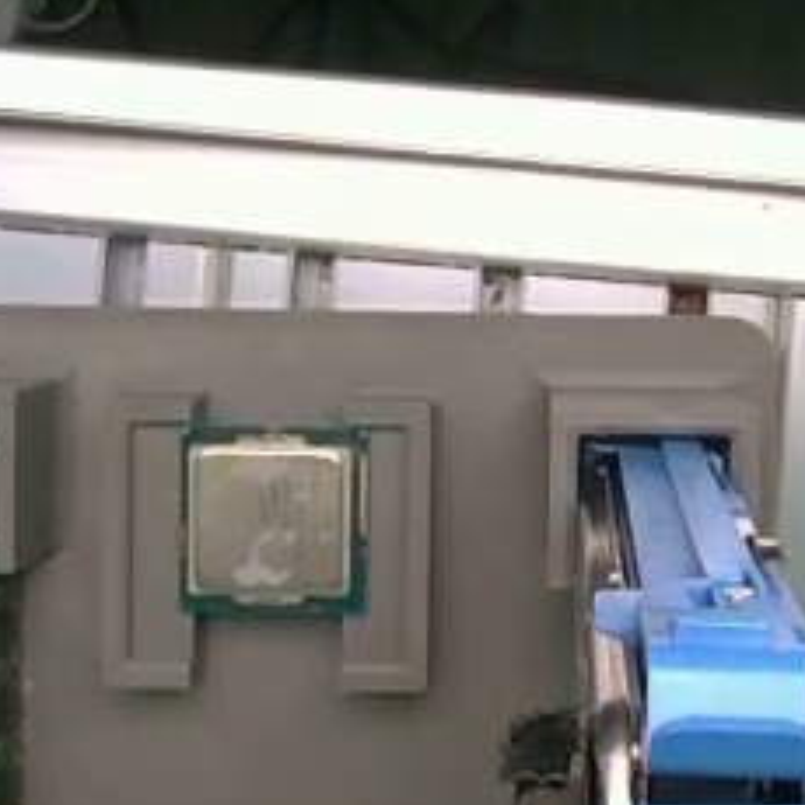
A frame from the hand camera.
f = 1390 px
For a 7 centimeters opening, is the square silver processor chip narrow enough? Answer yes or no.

Yes

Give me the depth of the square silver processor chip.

27.4 centimeters

